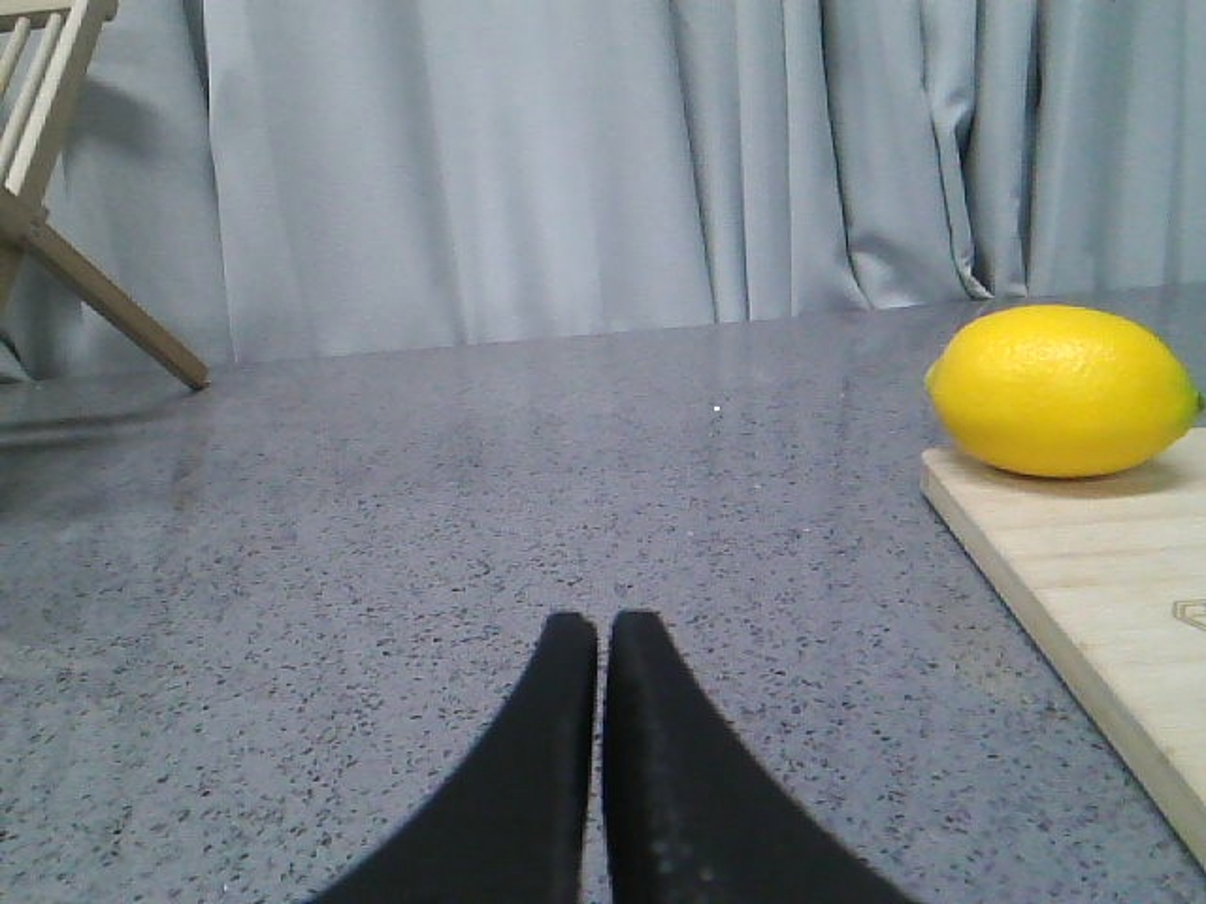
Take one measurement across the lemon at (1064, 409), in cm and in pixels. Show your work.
Physical span ≈ 6.2 cm
Edge pixels: (1064, 306), (1064, 475)
Span in pixels = 475 − 306 = 169 px
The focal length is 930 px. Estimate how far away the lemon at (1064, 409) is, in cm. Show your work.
Distance = focal length × physical span / span in pixels = 930 × 6.2 / 169 = 34.1 cm
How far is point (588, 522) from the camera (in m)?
0.400
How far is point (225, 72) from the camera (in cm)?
66.1
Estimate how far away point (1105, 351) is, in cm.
32.4
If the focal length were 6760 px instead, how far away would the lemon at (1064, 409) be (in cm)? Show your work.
Distance = focal length × physical span / span in pixels = 6760 × 6.2 / 169 = 248.0 cm
